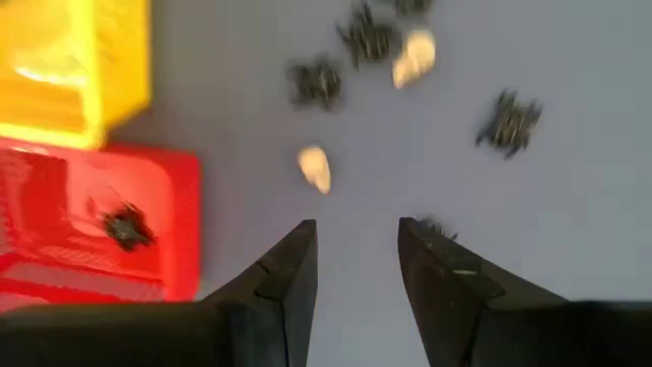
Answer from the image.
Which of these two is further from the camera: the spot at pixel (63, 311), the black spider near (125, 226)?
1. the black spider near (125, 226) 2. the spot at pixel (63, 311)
1. the black spider near (125, 226)
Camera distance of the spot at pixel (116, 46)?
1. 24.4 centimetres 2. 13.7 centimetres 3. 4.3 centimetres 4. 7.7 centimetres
2. 13.7 centimetres
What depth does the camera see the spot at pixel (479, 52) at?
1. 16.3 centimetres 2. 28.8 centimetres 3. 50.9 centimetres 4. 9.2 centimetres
1. 16.3 centimetres
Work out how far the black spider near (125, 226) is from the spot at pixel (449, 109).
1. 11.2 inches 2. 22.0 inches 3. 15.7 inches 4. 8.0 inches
4. 8.0 inches
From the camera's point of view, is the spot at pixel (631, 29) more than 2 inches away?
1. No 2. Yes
2. Yes
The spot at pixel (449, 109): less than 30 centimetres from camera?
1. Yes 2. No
1. Yes
